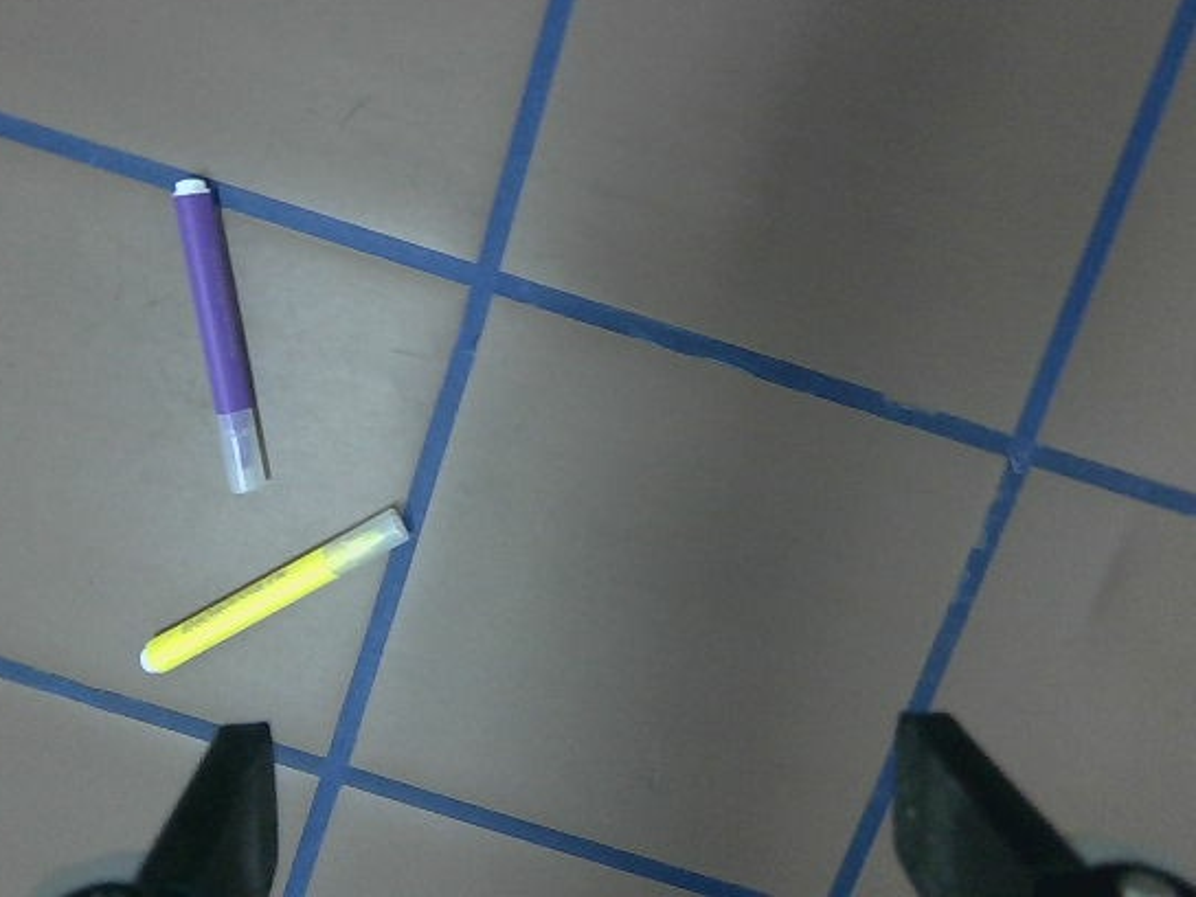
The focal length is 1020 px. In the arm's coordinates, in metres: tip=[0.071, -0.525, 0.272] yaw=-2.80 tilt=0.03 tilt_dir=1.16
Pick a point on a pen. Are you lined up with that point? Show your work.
Pen: pixel (198, 216)
Going straight down, the gripper lands at: (545, 419)
Gap right in the image: about -0.142 m
Gap up in the image: about 0.090 m
Image right, in the arm's axes = (cos(yaw), sin(yaw)) = (cos(-2.80), sin(-2.80)) = (-0.942, -0.335)
Image up, in the arm's axes = (-sin(yaw), cos(yaw)) = (0.335, -0.942)
Move = gap right * image right + gap up * image up = -0.142 * (-0.942, -0.335) + 0.090 * (0.335, -0.942) = (0.164, -0.037) m
Goal = tip + move = (0.071, -0.525) + (0.164, -0.037) = (0.235, -0.562) m
Distance to move = sqrt(0.164^2 + (-0.037)^2) = 0.168 m
Lined up (within 0.02 m)? 0.168 >= 0.02, so no
